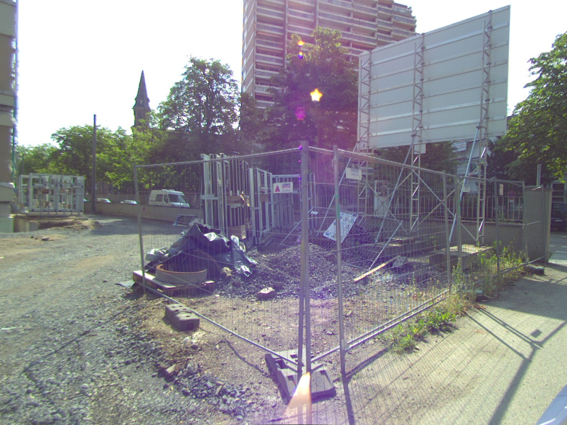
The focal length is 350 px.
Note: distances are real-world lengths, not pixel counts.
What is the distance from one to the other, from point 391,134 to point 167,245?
28.5 feet

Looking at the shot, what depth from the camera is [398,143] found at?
465 inches

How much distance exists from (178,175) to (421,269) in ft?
20.1

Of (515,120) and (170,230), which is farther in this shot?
(515,120)

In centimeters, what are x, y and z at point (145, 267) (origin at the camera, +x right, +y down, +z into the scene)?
(-211, 81, 552)

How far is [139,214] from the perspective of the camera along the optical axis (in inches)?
1107

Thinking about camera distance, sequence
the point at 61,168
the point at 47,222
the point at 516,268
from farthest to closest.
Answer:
the point at 61,168 → the point at 47,222 → the point at 516,268

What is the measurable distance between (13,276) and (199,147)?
20.7m

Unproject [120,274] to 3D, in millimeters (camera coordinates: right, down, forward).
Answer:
(-3330, 1213, 7353)

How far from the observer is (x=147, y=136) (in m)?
37.1

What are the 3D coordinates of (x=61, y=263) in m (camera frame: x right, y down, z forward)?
(-5.28, 1.16, 8.59)

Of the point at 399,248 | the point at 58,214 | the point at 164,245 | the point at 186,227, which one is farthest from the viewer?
the point at 58,214

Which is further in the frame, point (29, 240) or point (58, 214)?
point (58, 214)

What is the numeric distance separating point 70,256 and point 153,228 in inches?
417

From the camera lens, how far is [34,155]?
71.6m

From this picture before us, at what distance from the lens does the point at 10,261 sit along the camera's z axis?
8597mm

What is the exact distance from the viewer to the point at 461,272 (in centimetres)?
775

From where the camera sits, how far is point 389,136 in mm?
12065

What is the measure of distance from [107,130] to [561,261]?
5403 cm

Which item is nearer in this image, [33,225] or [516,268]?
[516,268]

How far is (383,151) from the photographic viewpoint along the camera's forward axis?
35.0m

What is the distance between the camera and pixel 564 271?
7.78 meters

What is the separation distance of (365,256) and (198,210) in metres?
4.53
